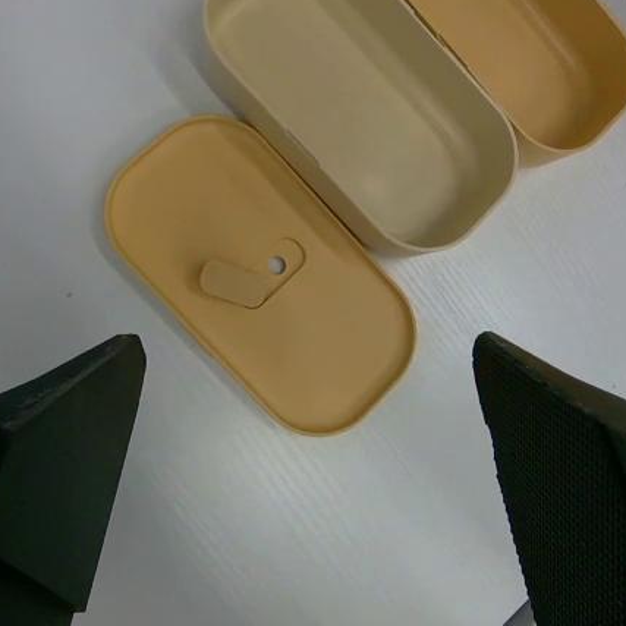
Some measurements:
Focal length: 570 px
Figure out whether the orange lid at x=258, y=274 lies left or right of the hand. left
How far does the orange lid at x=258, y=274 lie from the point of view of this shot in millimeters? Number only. 314
